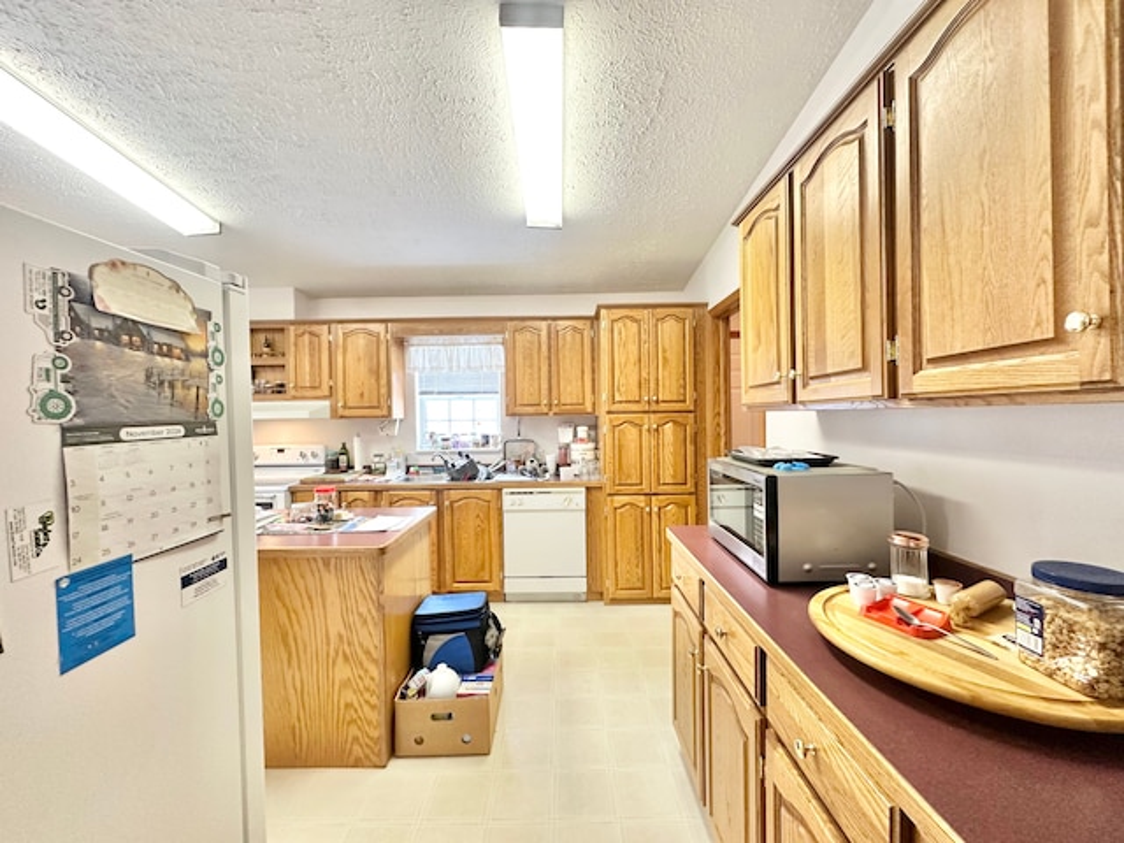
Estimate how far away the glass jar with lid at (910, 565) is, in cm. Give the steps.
Opposite edges: (908, 531), (910, 597)
True size ≈ 16.5 cm
Size in the image = √((910 - 908)² + (597 - 531)²) = 66 px
Focal length ≈ 470 px
Depth = focal length · true size / size in the image = 470 · 16.5 / 66 = 117.5 cm
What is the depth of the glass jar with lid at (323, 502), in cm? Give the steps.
Opposite edges: (325, 485), (325, 523)
True size ≈ 18.6 cm
Size in the image = 523 - 485 = 38 px
Depth = focal length · true size / size in the image = 470 · 18.6 / 38 = 230.1 cm
